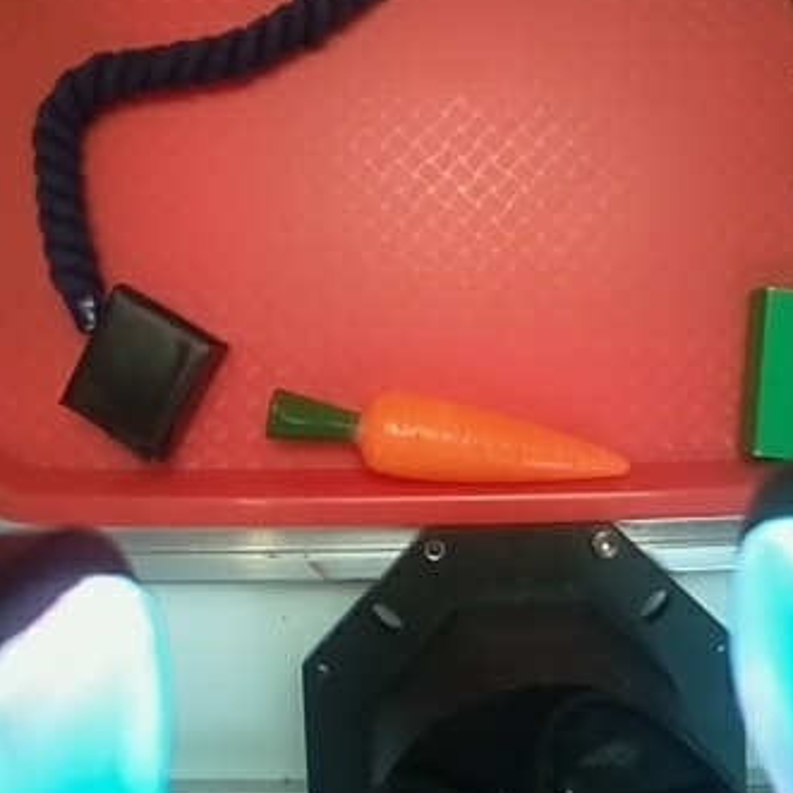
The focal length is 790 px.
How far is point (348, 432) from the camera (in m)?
0.26
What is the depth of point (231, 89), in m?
0.28
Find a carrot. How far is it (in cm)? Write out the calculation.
Location: (413, 434)
Edges: (268, 410), (619, 474)
Apparent size = sqrt((619 - 268)^2 + (474 - 410)^2) = 357 px
Physical size: about 11.9 cm
Depth = focal length * physical size / apparent size = 790 * 11.9 / 357 = 26.3 cm
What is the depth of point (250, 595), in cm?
27.2
